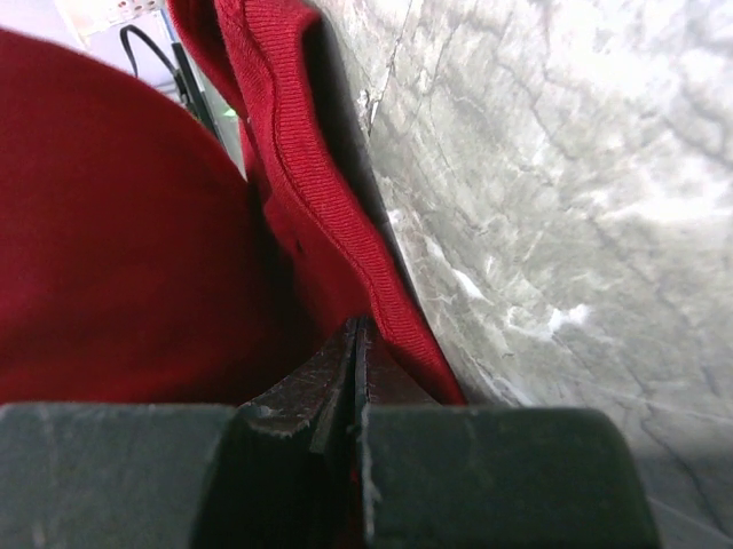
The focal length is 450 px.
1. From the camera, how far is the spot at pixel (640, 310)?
4.8cm
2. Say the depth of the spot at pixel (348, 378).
9.7cm
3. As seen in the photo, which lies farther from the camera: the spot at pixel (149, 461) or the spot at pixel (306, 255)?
The spot at pixel (306, 255)
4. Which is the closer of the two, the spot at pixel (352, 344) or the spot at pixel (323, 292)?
The spot at pixel (352, 344)
